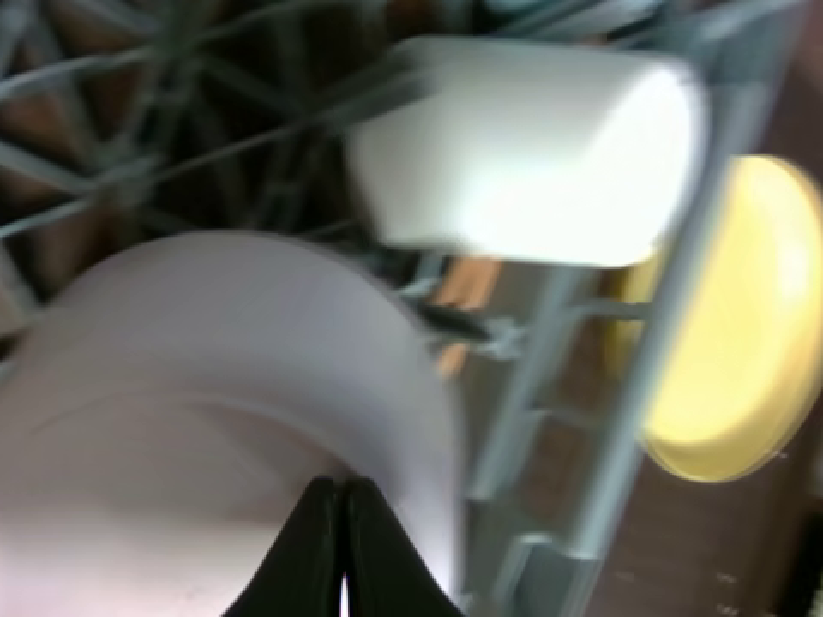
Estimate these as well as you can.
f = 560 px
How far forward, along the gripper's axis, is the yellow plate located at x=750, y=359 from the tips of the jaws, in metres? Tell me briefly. The approach-axis offset between the TCP and the yellow plate located at x=750, y=359 is 0.234 metres.
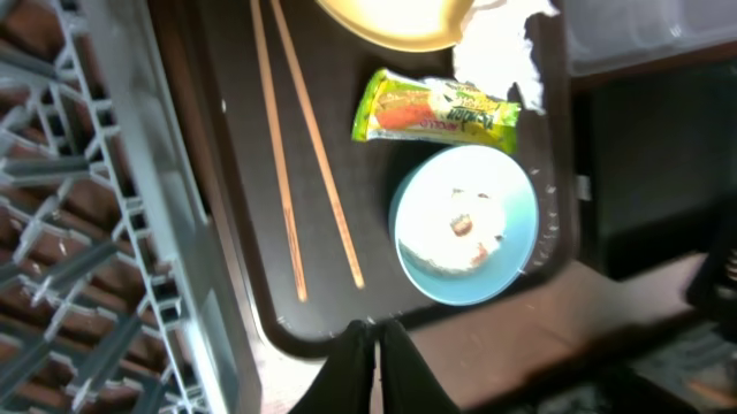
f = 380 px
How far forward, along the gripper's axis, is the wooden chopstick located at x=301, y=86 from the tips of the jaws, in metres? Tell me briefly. The approach-axis offset between the TCP and the wooden chopstick located at x=301, y=86 is 0.209 metres.
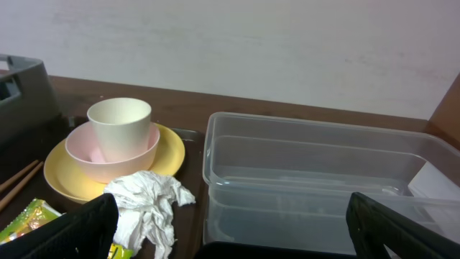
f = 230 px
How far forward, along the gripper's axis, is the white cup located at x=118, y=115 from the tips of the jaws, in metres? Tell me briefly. The approach-axis offset between the TCP and the white cup located at x=118, y=115 is 0.222 metres.
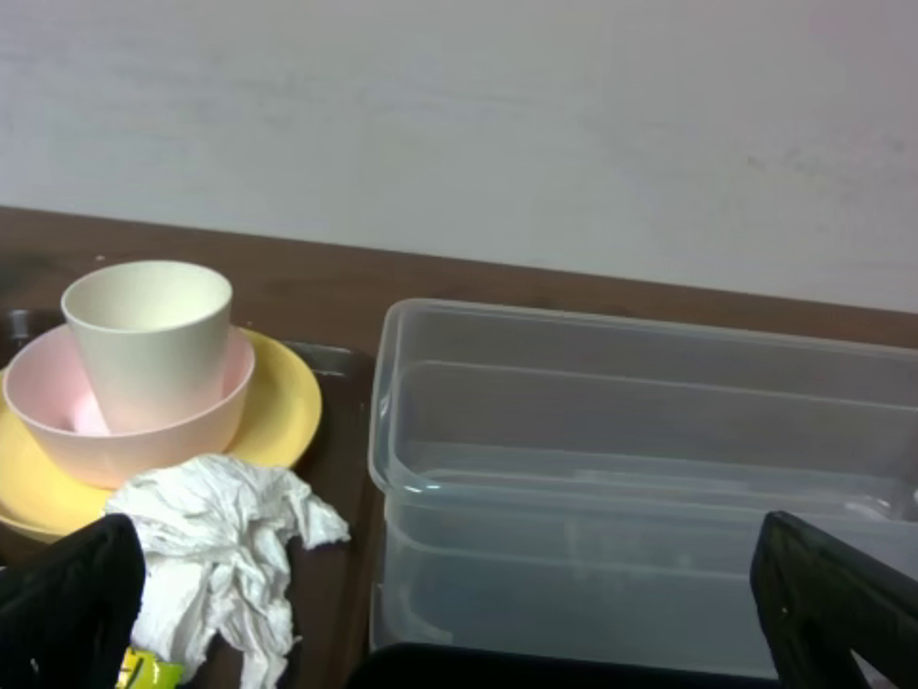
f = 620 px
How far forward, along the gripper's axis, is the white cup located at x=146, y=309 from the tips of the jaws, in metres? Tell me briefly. The approach-axis offset between the TCP and the white cup located at x=146, y=309 is 0.222 metres.
